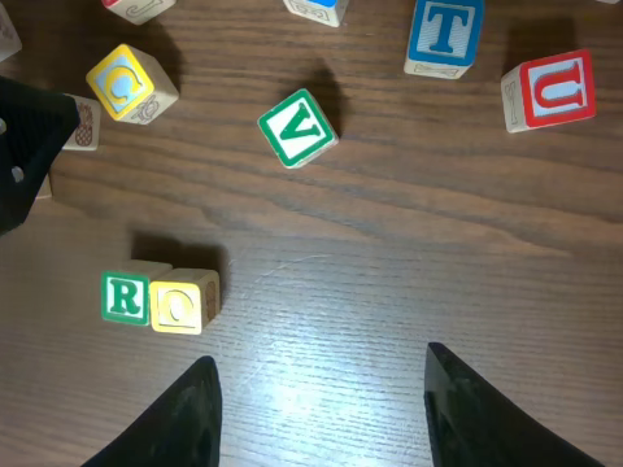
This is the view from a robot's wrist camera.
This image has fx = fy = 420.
### is the claw on the left of the yellow-faced cube at (130, 83)? Return a boolean.
false

### To end up at the green block at (295, 127), should the yellow-faced cube at (130, 83) be nudged left or right?
right

### Would a 10 cm forward shift leave the gripper's fingertips beyond the yellow-faced cube at (130, 83)? Return a boolean.
false

